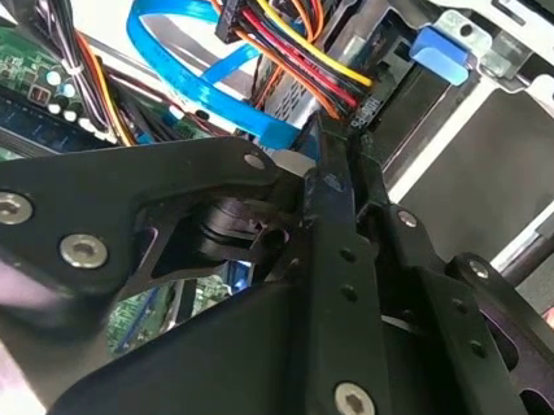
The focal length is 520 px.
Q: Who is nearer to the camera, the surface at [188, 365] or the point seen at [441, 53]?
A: surface at [188, 365]
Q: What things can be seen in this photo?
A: There is a black gripper with metal screws, green circuit boards, a blue ribbon-like cable, bundles of coloured wires, a blue tab and metal case parts.
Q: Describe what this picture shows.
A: A black mechanical gripper reaches into what looks like an open computer case with circuit boards and colourful cables inside.
